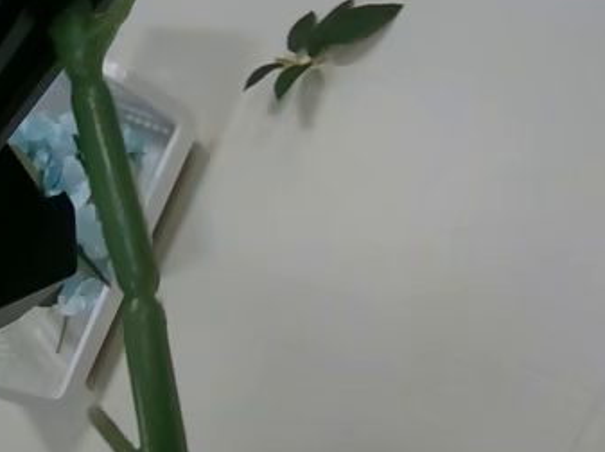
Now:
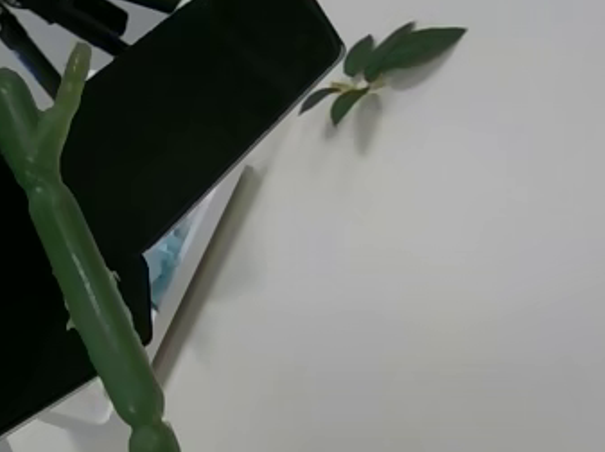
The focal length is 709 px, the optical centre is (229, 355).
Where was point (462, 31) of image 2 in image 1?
[399, 7]
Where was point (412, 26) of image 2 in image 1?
[351, 2]
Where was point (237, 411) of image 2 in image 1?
[190, 381]
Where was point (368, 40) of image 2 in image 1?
[311, 16]
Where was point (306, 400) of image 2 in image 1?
[255, 367]
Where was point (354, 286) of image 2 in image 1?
[300, 255]
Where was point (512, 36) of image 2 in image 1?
[445, 11]
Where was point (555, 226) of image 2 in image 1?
[485, 192]
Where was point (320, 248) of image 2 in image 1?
[267, 220]
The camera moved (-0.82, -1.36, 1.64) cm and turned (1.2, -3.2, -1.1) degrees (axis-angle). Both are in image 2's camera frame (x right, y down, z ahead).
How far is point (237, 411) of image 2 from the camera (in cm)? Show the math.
Same point in image 1: (190, 381)
Lens distortion: small
Without the rotation = (190, 381) rotated by (-1.2, 3.2, 1.1) degrees = (229, 395)
Parallax in y = 395 - 411 = -16 px
Pixels from centre = 395 - 355 = 40 px
Depth = (focal length × move down - pixels from centre × move ahead) / parallax = (709 × (-1.36) - 40 × 1.64) / (-16) = (-964.24 - 65.6) / (-16) = -1029.84 / (-16) = 64.4 cm
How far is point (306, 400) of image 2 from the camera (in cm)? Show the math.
Same point in image 1: (255, 367)
Lens distortion: small
Without the rotation = (255, 367) rotated by (-1.2, 3.2, 1.1) degrees = (294, 383)
Parallax in y = 383 - 400 = -17 px
Pixels from centre = 383 - 355 = 28 px
Depth = (focal length × move down - pixels from centre × move ahead) / parallax = (709 × (-1.36) - 28 × 1.64) / (-17) = (-964.24 - 45.92) / (-17) = -1010.16 / (-17) = 59.4 cm
